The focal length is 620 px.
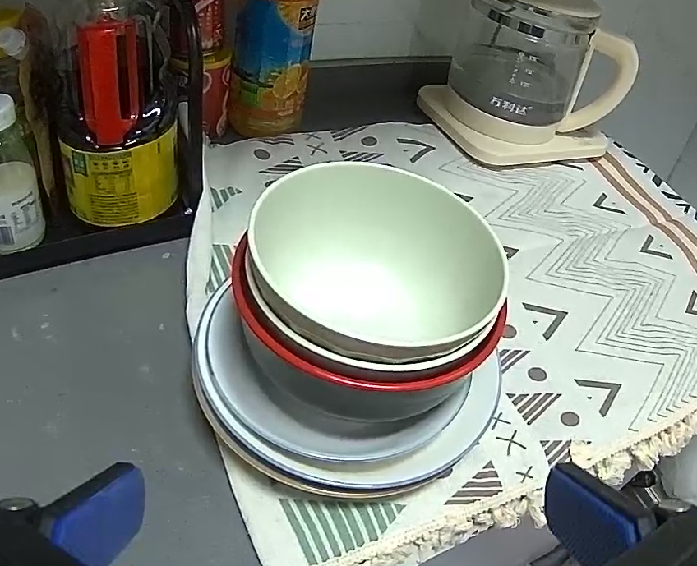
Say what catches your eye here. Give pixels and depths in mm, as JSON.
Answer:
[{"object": "worktop", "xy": [49, 366], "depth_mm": 408}, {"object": "cream bowl", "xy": [356, 348], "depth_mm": 303}, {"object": "red-rimmed dark bowl", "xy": [353, 399], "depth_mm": 322}, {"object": "pale green bowl", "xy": [378, 259], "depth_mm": 416}]

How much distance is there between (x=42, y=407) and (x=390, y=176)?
0.946 feet

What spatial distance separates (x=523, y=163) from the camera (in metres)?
0.676

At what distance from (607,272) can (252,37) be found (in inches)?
16.55

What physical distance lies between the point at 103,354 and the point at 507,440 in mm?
300

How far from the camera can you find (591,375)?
18.88 inches

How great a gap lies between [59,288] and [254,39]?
11.80 inches

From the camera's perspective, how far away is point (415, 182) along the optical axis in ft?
1.320

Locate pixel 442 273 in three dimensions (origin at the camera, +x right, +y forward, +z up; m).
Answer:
(0.062, 0.399, 0.006)

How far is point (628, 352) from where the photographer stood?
0.506 m

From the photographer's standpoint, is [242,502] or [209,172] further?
[209,172]

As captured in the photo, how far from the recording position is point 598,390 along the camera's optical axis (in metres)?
0.469

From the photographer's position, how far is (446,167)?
0.654 meters

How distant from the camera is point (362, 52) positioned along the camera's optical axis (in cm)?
72.6

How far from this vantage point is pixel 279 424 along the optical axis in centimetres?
35.1

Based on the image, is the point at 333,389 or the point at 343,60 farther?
the point at 343,60

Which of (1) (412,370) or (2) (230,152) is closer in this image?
(1) (412,370)

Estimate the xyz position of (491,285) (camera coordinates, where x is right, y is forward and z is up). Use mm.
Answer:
(86, 363, -1)
